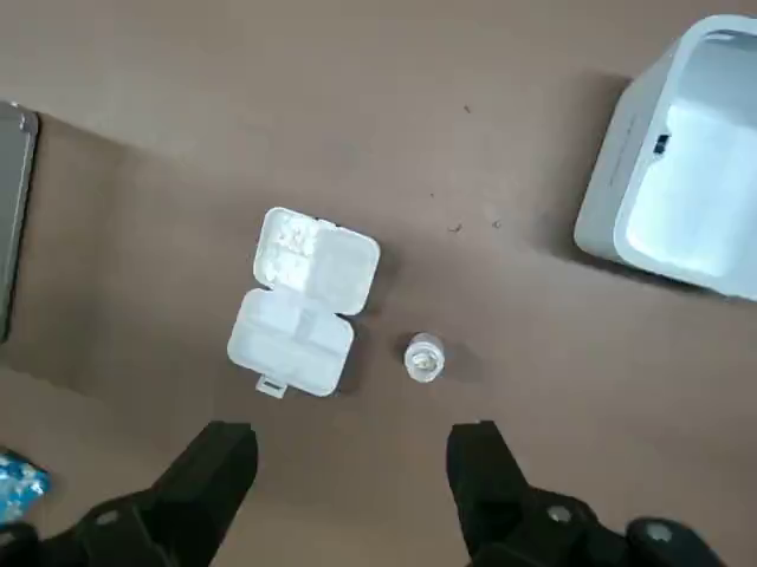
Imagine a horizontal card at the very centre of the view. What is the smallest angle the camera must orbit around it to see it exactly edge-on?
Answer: approximately 79 degrees
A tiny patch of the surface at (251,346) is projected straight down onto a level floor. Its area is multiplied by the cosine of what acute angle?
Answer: approximately 14 degrees
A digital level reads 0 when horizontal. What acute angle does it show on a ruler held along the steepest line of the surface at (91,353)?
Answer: approximately 0 degrees
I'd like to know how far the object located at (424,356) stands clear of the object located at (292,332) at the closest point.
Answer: approximately 5.1 centimetres
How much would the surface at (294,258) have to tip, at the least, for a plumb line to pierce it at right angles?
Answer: approximately 7 degrees
